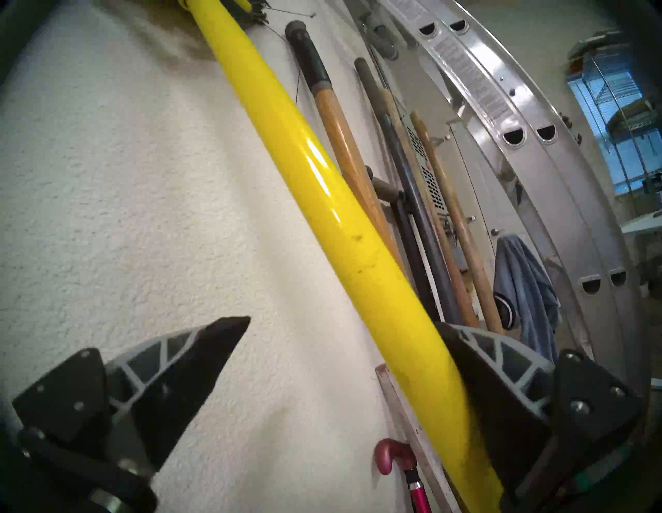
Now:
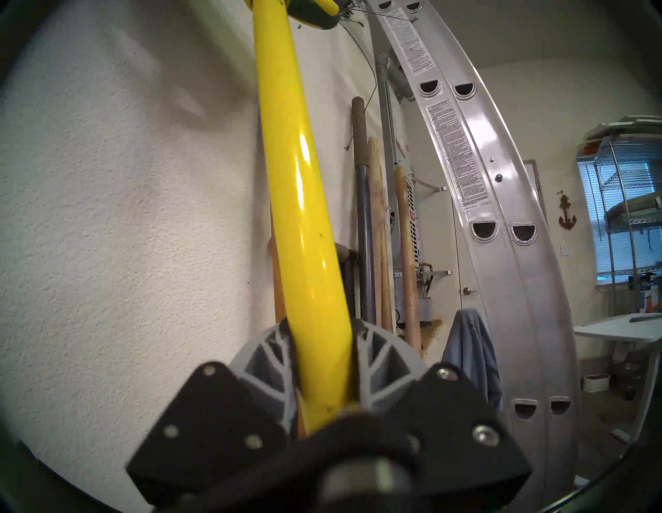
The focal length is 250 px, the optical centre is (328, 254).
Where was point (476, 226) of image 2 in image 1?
[506, 135]
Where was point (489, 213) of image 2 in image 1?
[514, 122]
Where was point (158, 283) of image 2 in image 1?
[273, 220]
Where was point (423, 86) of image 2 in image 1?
[422, 30]
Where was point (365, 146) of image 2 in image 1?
[381, 97]
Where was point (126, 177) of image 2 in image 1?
[225, 133]
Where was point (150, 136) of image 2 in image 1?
[232, 100]
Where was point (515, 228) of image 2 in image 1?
[539, 130]
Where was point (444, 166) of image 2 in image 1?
[463, 92]
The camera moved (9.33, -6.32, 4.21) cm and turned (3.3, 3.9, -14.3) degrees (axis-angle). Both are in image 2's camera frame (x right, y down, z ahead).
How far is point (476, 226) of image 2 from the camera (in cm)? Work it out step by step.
Same point in image 1: (506, 135)
Lens distortion: too large to triangulate
Estimated depth ≈ 40.4 cm
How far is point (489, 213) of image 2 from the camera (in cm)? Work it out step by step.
Same point in image 1: (514, 122)
Lens distortion: too large to triangulate
Estimated depth ≈ 39.7 cm
